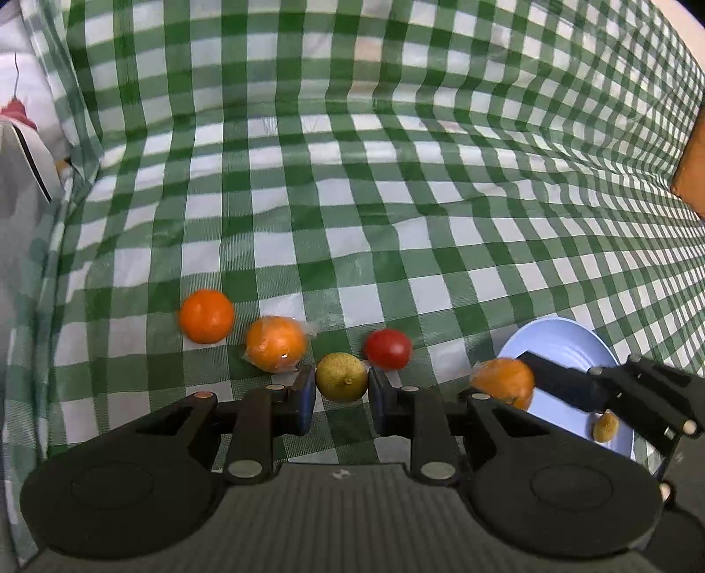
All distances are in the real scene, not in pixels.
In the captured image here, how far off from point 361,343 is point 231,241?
132 millimetres

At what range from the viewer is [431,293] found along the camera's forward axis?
0.271 meters

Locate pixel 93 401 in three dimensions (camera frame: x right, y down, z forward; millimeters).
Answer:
(-179, 76, 175)

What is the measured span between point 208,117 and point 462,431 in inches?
15.45

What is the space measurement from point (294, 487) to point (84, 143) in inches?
14.62

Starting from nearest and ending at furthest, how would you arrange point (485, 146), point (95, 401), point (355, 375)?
point (355, 375) → point (95, 401) → point (485, 146)

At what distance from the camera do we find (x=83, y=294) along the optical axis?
0.204 m

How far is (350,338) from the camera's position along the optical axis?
9.64 inches

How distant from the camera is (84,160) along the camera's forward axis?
0.247 meters

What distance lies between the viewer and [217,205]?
27.2 cm

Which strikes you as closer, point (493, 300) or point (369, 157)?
point (493, 300)

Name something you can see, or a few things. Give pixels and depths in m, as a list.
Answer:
- small brownish fruit (606, 426): 0.213 m
- glossy red tomato (388, 348): 0.229 m
- desk (353, 199): 0.301 m

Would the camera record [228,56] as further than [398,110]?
No

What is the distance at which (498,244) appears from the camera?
1.009 ft

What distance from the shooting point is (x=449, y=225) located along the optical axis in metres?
0.307

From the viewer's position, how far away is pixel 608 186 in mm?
429

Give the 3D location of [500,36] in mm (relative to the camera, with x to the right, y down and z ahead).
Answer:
(213, -350, 304)

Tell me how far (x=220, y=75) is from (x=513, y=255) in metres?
0.371
